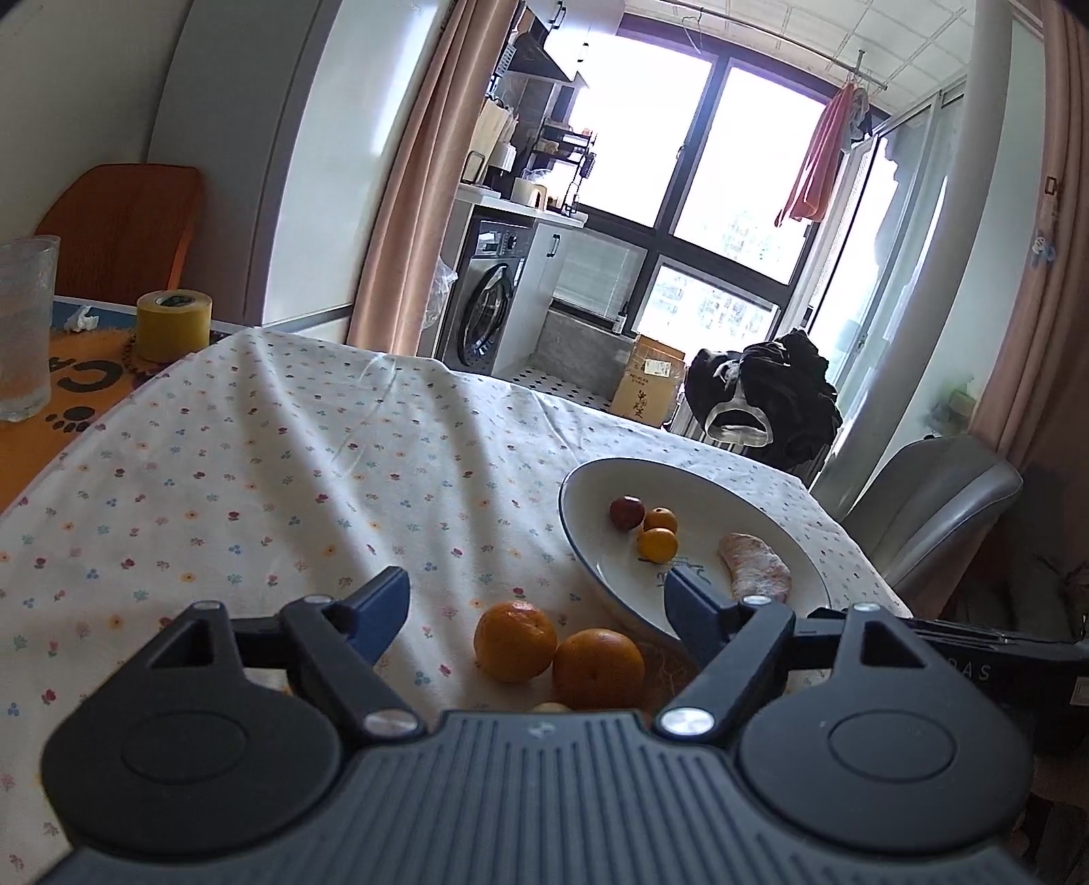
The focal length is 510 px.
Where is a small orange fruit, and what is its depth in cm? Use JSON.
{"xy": [516, 634], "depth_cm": 21.8}
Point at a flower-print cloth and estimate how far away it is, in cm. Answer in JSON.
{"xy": [273, 468], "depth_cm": 29.8}
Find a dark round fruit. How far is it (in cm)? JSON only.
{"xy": [625, 511], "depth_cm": 35.5}
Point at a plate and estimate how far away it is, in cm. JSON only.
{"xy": [708, 511], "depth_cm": 39.7}
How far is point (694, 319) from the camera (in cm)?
279.4
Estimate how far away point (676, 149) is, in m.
2.451
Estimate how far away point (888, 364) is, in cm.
112.3
